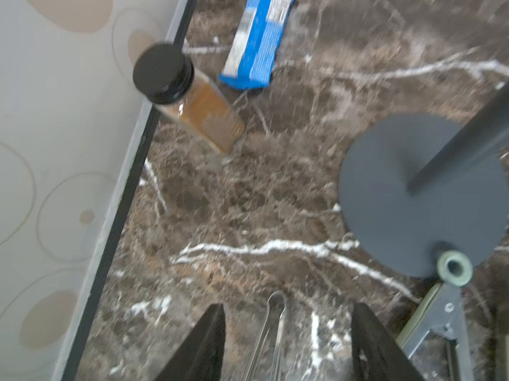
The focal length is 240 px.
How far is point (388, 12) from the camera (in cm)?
27.2
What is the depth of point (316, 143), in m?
0.251
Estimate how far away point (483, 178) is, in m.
0.208
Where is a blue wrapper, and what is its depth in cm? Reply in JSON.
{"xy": [247, 69], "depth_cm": 27.5}
